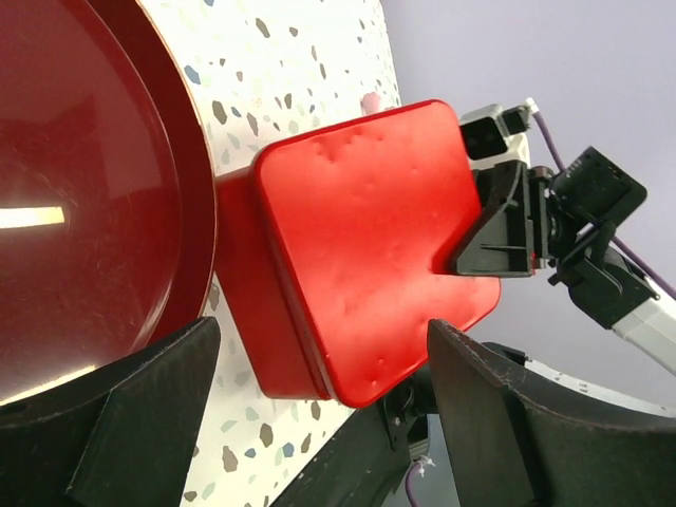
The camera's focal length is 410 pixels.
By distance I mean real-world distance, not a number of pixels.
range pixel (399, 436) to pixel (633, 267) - 12.8 inches.
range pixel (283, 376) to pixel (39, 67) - 9.4 inches.
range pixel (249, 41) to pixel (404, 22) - 20.5 inches.
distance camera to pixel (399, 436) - 20.2 inches.
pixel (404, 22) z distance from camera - 30.9 inches.
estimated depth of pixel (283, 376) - 12.1 inches.
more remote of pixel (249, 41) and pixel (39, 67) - Pixel (249, 41).
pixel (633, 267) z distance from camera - 16.4 inches.
